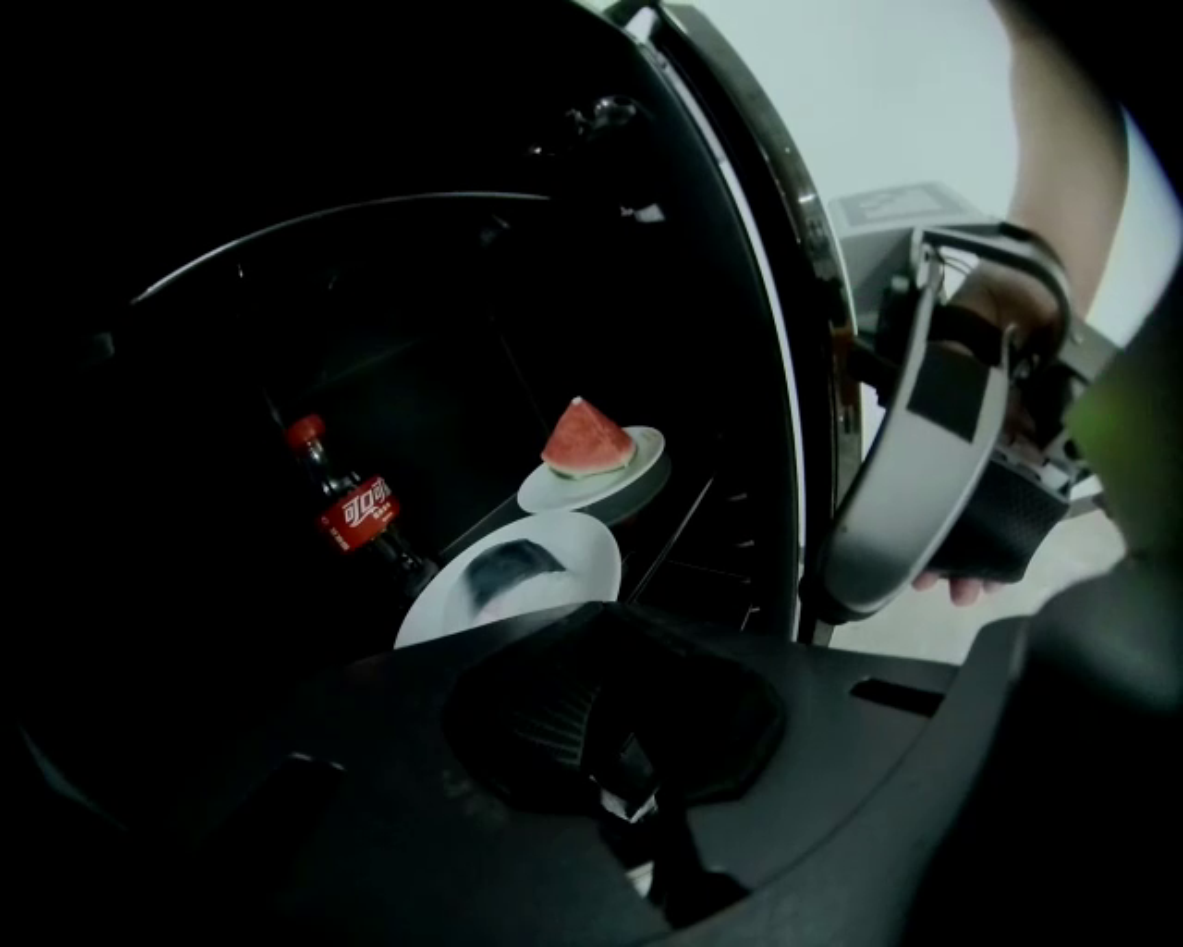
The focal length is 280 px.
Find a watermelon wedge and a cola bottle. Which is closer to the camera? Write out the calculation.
Watermelon wedge: at (588, 442), depth ≈ 23.4 cm
Cola bottle: at (353, 509), depth ≈ 14.1 cm
Comparison: 14.1 < 23.4
Closer to the camera: cola bottle
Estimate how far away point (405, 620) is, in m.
0.147
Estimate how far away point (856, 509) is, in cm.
5.3
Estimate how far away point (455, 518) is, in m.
0.268
